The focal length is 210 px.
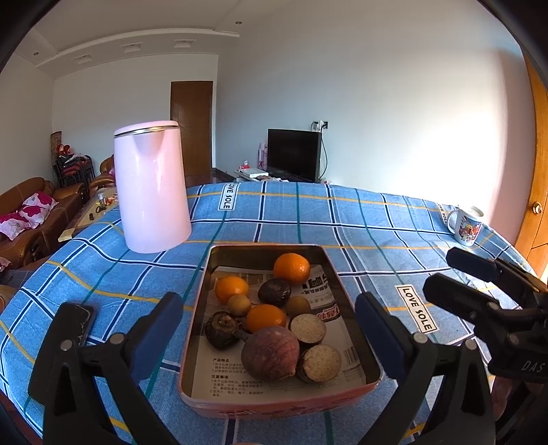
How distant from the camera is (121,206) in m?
0.288

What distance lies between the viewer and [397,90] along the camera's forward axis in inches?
37.57

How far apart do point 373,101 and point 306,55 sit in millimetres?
939

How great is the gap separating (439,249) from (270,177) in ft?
6.218

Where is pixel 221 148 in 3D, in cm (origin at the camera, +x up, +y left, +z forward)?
(172.6, 94.2, 387.5)

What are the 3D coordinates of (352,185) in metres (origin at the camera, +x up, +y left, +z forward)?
(0.396, -0.676, 1.558)

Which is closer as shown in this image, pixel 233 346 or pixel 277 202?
pixel 233 346

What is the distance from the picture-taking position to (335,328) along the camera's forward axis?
20.2cm

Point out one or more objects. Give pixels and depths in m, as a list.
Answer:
- kettle (151, 185): 0.282 m
- oranges (292, 268): 0.247 m
- tablecloth (360, 219): 0.441 m

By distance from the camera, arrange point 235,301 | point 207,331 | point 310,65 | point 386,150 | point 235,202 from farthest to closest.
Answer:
point 310,65 → point 386,150 → point 235,202 → point 235,301 → point 207,331

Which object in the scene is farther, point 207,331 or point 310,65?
point 310,65

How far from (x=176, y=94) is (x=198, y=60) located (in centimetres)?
90.2

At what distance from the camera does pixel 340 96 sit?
137.1cm

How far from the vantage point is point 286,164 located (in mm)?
1953

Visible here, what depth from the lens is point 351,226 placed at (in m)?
0.427

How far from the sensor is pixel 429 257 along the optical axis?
1.092 feet

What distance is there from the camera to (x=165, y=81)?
288.7 cm

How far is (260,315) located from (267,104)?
2666mm
